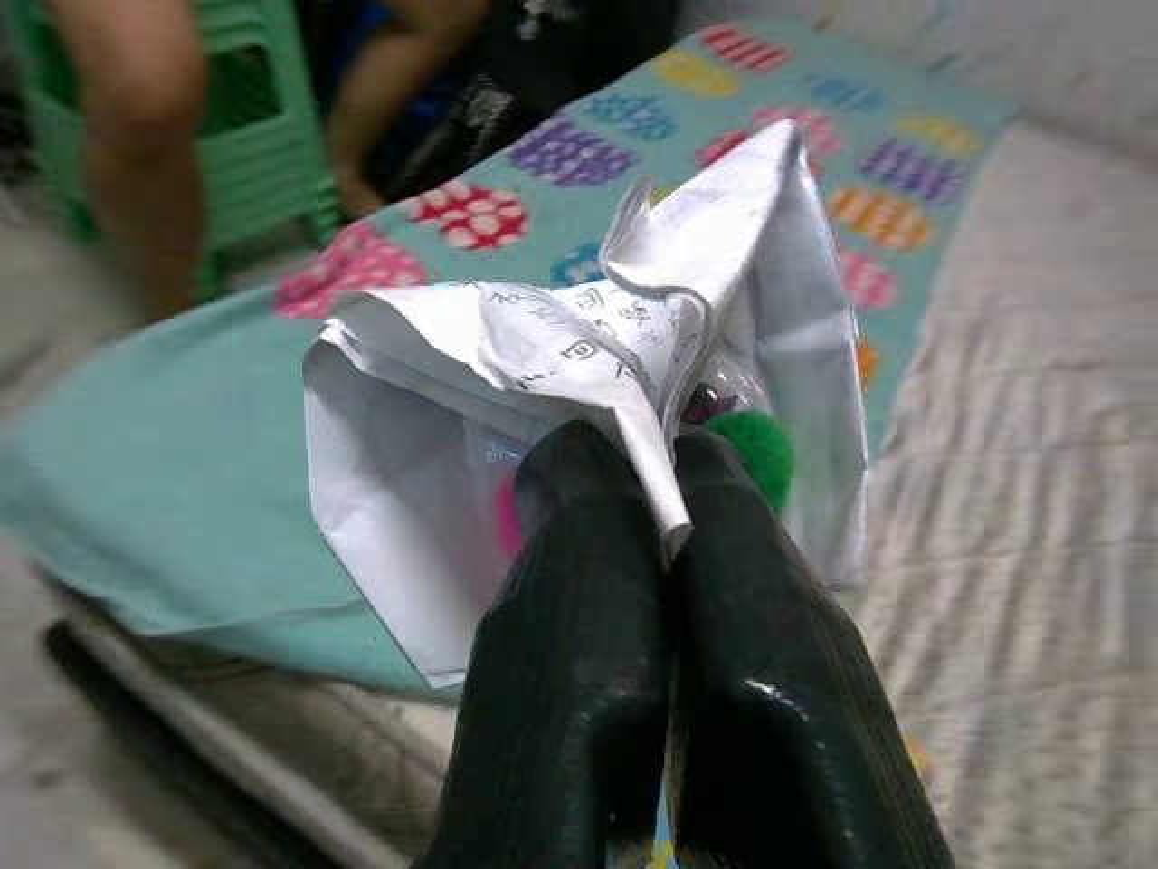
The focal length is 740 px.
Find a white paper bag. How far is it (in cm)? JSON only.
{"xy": [721, 288], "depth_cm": 11.0}
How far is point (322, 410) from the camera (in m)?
0.112
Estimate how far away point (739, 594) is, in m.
0.063
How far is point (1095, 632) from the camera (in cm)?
48.1
